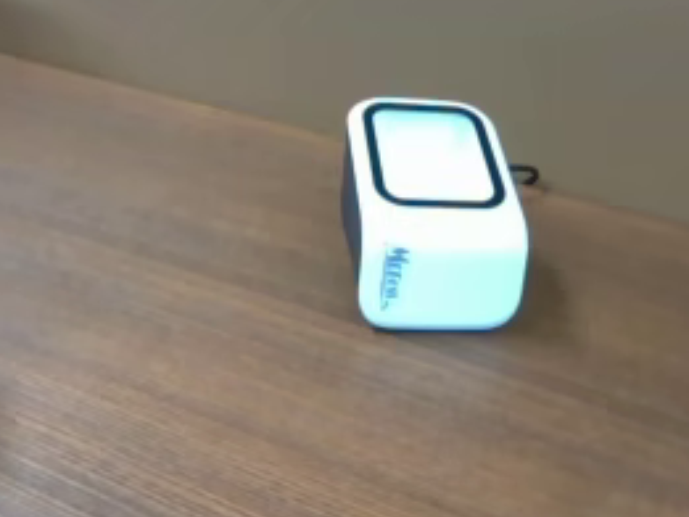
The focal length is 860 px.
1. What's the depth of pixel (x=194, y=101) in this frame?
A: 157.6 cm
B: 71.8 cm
B
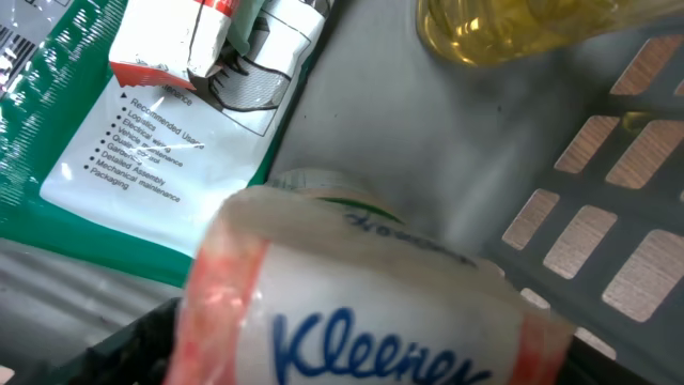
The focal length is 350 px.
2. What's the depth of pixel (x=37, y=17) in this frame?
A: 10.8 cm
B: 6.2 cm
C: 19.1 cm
A
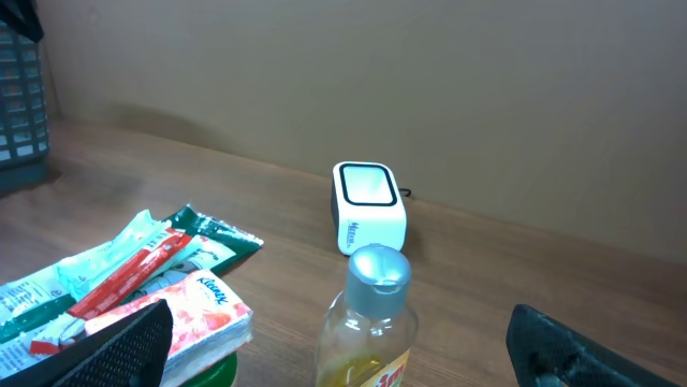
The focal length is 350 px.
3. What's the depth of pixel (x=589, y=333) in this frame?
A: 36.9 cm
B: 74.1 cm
A
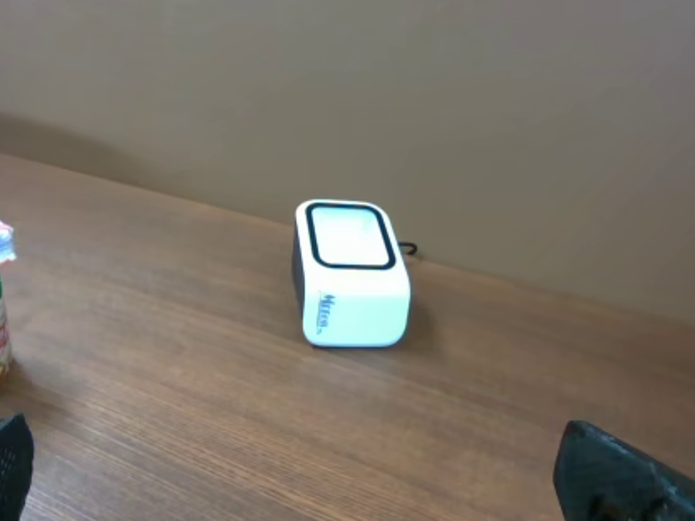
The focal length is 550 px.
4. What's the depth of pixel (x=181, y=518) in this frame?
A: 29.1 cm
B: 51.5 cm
A
